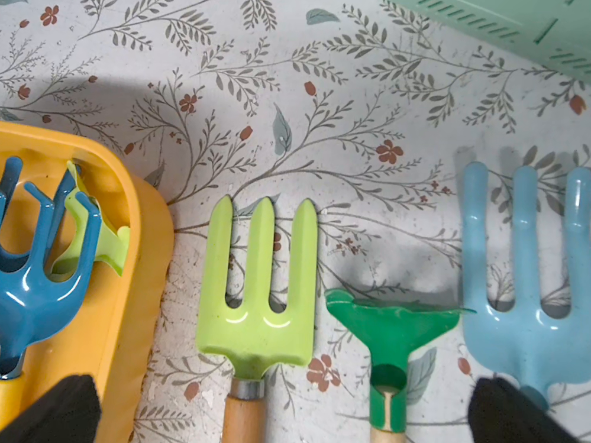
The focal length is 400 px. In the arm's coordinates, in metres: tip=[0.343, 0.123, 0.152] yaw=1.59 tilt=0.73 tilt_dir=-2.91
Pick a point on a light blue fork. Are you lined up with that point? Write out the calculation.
Light blue fork: pixel (532, 346)
Spot straight below the gripper: (338, 328)
Offset right in the image: about 0.103 m
Offset up in the image: about -0.006 m
Image right, in the arm's axes = (cos(yaw), sin(yaw)) = (cos(1.59), sin(1.59)) = (-0.019, 1.000)
Image up, in the arm's axes = (-sin(yaw), cos(yaw)) = (-1.000, -0.019)
Move = offset right * image right + offset up * image up = 0.103 * (-0.019, 1.000) + (-0.006) * (-1.000, -0.019) = (0.004, 0.103) m
New position = tip + move = (0.343, 0.123) + (0.004, 0.103) = (0.347, 0.226) m
Length of the move = sqrt(0.004^2 + 0.103^2) = 0.103 m
Lined up (within 0.02 m)? 0.103 >= 0.02, so no
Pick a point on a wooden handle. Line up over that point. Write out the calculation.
Wooden handle: pixel (244, 420)
Spot straight below the gripper: (338, 328)
Offset right in the image: about -0.050 m
Offset up in the image: about -0.043 m
Image right, in the arm's axes = (cos(yaw), sin(yaw)) = (cos(1.59), sin(1.59)) = (-0.019, 1.000)
Image up, in the arm's axes = (-sin(yaw), cos(yaw)) = (-1.000, -0.019)
Move = offset right * image right + offset up * image up = -0.050 * (-0.019, 1.000) + (-0.043) * (-1.000, -0.019) = (0.044, -0.049) m
New position = tip + move = (0.343, 0.123) + (0.044, -0.049) = (0.387, 0.074) m
Length of the move = sqrt(0.044^2 + (-0.049)^2) = 0.066 m
Lined up before the move (within 0.02 m)? 0.066 >= 0.02, so no
